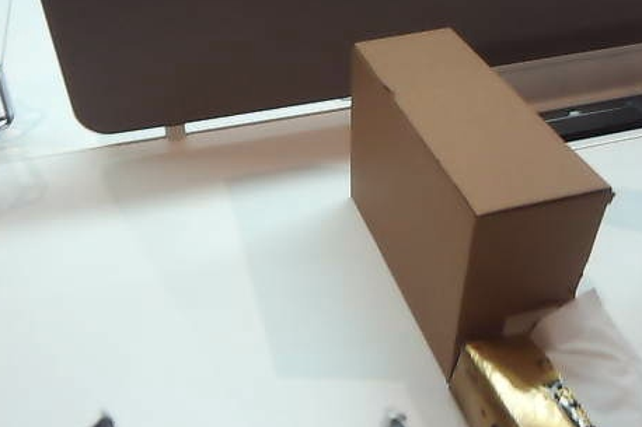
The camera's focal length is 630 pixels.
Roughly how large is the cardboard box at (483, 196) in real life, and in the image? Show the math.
Actual size ≈ 25.0 cm
Opposite edges: (400, 36), (540, 307)
Apparent size = √((540 - 400)² + (307 - 36)²) = 305 px
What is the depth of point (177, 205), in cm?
64.6
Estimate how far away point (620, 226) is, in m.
0.620
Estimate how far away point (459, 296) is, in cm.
42.4
